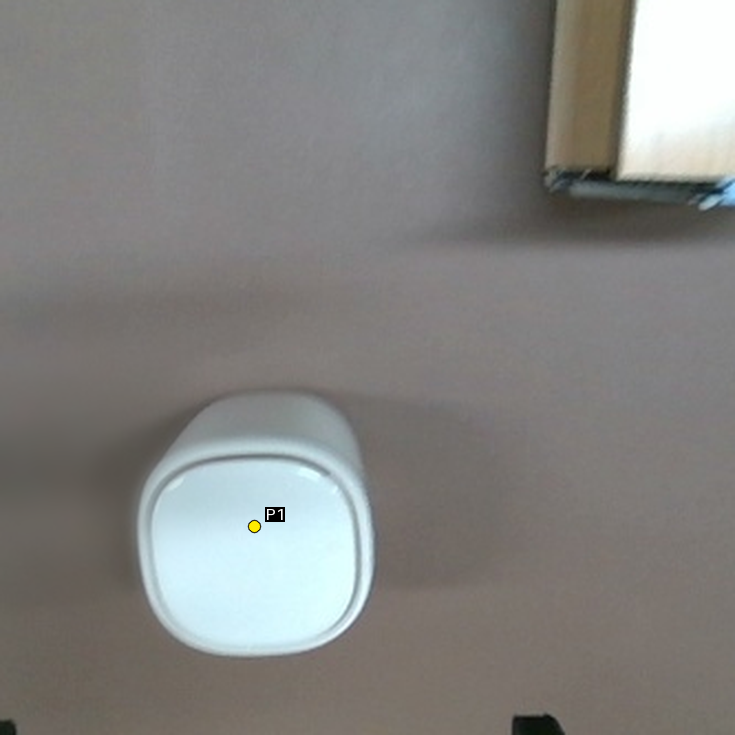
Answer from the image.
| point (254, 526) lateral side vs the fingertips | left |
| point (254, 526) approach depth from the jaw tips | 12.4 inches |
